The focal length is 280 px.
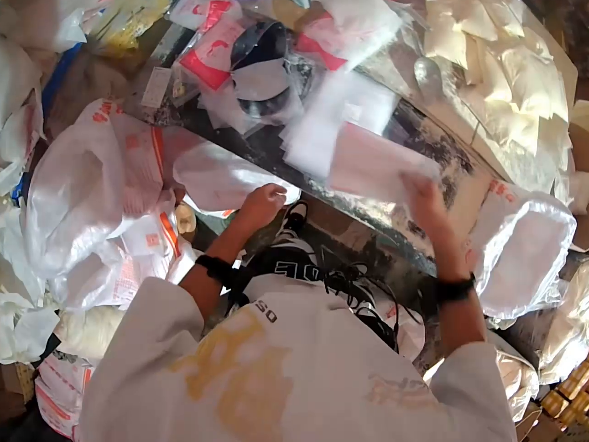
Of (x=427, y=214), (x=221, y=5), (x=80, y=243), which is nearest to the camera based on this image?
(x=427, y=214)

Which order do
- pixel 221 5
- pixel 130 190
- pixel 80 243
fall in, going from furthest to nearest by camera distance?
pixel 130 190
pixel 221 5
pixel 80 243

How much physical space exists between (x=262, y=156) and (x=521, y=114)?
0.830 metres

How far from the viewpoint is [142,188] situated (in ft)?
2.730

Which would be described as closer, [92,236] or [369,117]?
[92,236]

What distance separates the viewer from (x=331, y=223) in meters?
1.488

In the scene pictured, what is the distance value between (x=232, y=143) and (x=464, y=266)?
0.646 m

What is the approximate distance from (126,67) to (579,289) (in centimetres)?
207.8

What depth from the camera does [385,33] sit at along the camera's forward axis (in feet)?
2.096

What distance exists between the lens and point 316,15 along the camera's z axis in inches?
25.23

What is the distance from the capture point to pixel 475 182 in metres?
0.760

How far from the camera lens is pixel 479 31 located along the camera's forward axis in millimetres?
570

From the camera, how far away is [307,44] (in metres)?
0.666

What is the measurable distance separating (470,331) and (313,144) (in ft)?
1.932

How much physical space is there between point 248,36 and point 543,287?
1.074 meters

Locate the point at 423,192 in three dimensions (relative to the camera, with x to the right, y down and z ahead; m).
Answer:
(0.218, -0.047, 0.439)

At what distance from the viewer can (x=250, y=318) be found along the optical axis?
1.058 feet

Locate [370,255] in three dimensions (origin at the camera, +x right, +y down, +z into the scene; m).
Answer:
(0.417, 0.191, 1.496)

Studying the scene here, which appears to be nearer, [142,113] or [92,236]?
[92,236]

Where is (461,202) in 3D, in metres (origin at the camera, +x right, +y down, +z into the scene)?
(0.523, -0.058, 0.771)

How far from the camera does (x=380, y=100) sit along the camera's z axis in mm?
698

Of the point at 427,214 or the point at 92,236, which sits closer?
the point at 427,214

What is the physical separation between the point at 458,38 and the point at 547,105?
0.397 metres
